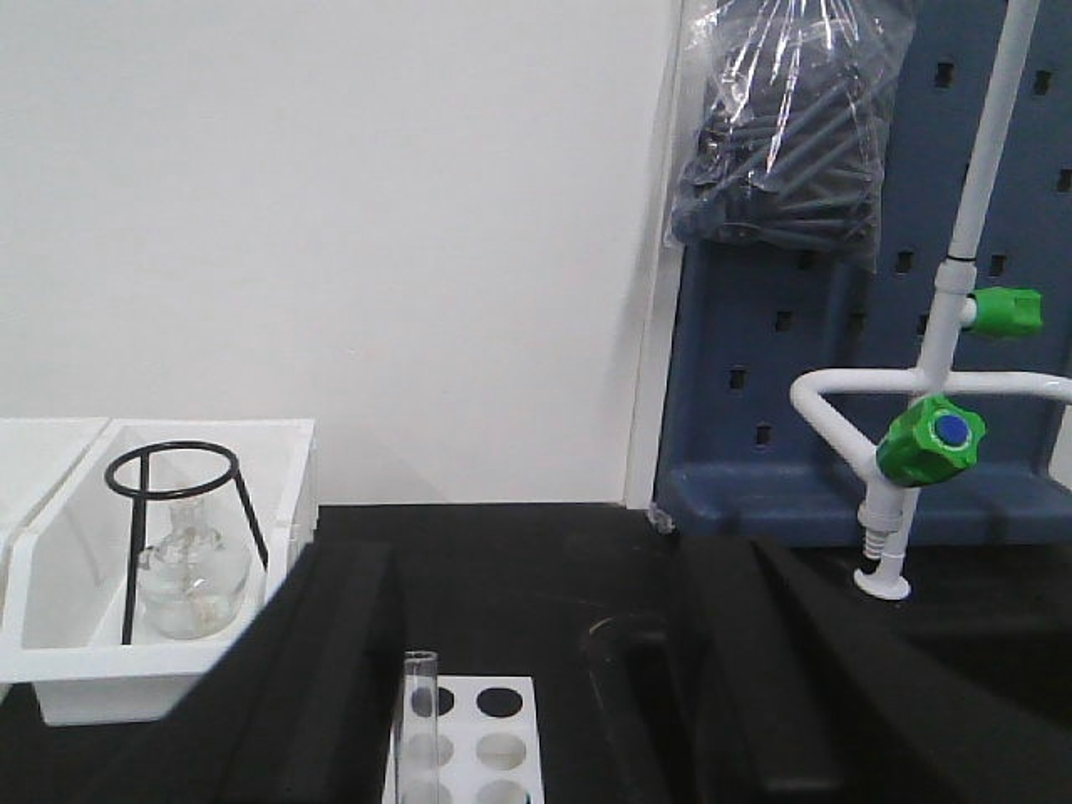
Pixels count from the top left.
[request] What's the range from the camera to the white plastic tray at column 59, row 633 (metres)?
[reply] Around 0.523 meters.
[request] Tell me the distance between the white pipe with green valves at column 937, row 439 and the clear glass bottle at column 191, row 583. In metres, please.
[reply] My estimate is 0.467 meters.
